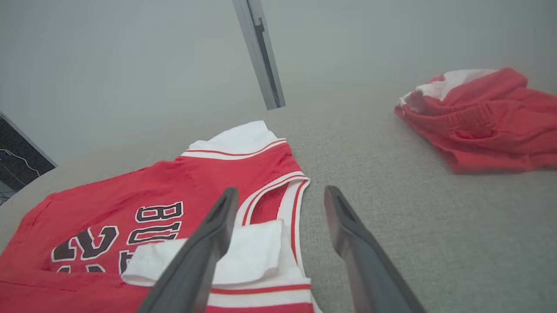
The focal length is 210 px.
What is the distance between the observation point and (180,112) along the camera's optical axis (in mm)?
745

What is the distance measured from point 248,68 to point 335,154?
52.7cm

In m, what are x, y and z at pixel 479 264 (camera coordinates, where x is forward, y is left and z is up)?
(0.138, -0.135, -0.061)

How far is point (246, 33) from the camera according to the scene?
0.602m

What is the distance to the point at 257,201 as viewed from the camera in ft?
0.676

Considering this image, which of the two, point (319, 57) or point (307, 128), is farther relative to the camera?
point (319, 57)

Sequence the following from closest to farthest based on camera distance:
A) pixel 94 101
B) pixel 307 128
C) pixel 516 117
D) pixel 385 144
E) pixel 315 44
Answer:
pixel 516 117, pixel 385 144, pixel 307 128, pixel 315 44, pixel 94 101

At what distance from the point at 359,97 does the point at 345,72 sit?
0.351 m

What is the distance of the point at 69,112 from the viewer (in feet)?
2.465

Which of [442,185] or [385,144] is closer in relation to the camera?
[442,185]

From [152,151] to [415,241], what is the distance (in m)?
0.430

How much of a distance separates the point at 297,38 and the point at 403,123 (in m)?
0.475

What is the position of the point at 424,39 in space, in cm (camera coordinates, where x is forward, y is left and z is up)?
(58.3, -40.6, 37.6)

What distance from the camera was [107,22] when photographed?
584 mm

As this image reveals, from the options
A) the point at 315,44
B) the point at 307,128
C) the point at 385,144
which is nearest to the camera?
the point at 385,144

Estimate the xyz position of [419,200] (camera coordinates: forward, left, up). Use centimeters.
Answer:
(18.4, -12.2, -2.3)

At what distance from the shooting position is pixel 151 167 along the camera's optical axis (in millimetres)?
307

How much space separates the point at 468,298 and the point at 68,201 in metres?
0.489

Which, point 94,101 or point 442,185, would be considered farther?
point 94,101

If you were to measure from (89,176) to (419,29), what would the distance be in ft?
2.828

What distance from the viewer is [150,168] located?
1.015 feet

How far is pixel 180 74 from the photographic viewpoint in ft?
2.196

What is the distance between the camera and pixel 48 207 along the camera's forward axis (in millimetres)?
333
